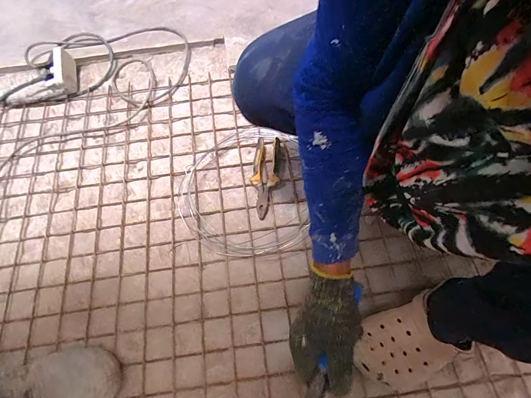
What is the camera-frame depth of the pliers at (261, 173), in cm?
65.4
